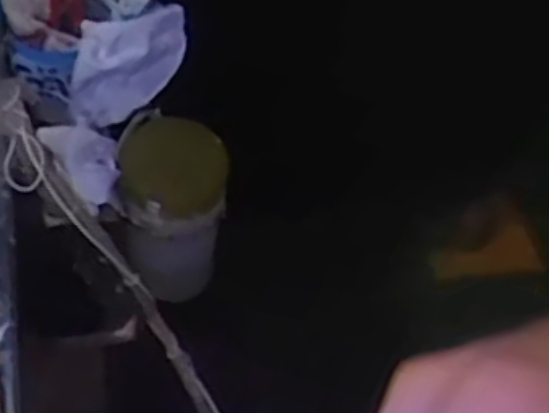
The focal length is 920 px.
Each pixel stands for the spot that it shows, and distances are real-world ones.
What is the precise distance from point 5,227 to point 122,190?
109 millimetres

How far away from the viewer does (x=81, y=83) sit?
627mm

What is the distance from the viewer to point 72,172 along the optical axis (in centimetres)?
61.1

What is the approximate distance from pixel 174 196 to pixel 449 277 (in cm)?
92.1

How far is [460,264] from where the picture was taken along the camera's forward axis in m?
1.451

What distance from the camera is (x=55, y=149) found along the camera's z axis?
615 millimetres

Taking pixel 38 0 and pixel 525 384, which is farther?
pixel 38 0

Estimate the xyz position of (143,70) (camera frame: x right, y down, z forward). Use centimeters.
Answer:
(-9.2, -9.6, 64.3)

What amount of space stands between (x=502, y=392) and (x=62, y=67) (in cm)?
48.5

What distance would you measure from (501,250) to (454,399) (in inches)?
53.23

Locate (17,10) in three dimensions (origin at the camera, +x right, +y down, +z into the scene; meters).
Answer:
(-0.176, -0.134, 0.616)

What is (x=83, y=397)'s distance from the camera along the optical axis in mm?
1120

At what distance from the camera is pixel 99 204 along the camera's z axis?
60.4cm

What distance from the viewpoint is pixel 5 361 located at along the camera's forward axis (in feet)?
1.578

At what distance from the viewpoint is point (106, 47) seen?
61.5cm

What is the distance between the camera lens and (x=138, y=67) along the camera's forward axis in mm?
636

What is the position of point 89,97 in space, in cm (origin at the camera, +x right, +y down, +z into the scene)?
(-13.0, -7.6, 63.7)

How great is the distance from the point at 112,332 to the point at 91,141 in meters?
0.169

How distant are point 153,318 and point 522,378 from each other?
347 millimetres
